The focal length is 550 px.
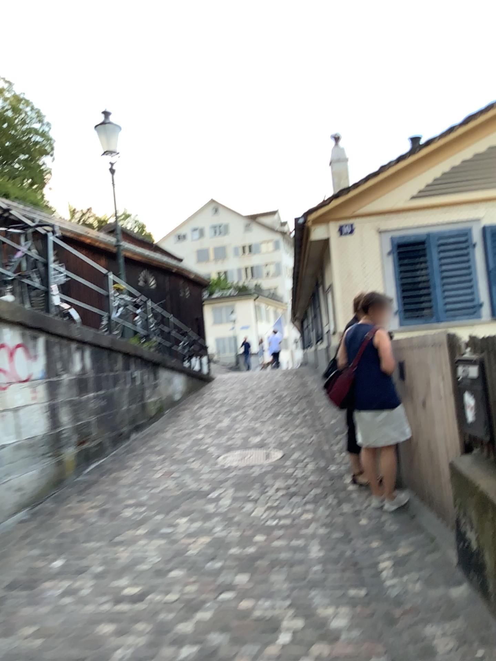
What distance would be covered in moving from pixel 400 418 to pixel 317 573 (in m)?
1.42

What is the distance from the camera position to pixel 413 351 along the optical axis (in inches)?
148

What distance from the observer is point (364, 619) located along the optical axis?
256 cm

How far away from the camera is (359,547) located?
3.35 m

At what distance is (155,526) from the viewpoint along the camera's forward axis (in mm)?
3949

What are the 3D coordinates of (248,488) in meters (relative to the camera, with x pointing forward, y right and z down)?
(4.70, 0.01, 1.41)

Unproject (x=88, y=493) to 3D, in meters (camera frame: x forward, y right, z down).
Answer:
(4.93, -1.43, 1.53)

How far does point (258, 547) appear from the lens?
137 inches

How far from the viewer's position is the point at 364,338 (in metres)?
4.06

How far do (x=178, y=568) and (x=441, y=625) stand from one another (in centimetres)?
151

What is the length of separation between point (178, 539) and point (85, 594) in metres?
0.81

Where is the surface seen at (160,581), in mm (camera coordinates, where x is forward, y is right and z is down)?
(3082, -487, 1448)

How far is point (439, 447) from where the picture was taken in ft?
10.2

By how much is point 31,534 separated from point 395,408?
9.16 feet

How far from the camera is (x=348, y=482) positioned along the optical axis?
4.61 metres

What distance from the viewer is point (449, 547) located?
3.10 meters
